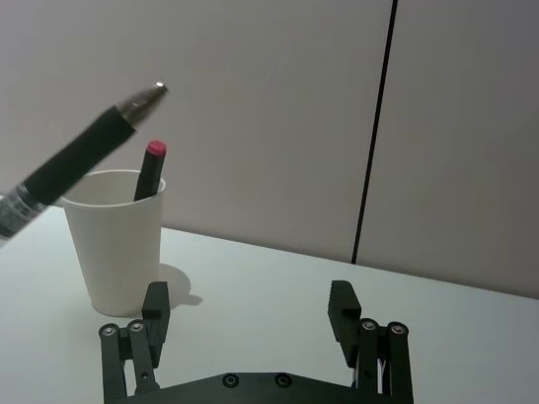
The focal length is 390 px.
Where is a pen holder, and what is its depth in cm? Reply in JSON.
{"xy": [116, 230], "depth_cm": 29.5}
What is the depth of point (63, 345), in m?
0.31
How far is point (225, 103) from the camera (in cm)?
41.9
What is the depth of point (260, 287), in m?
0.39
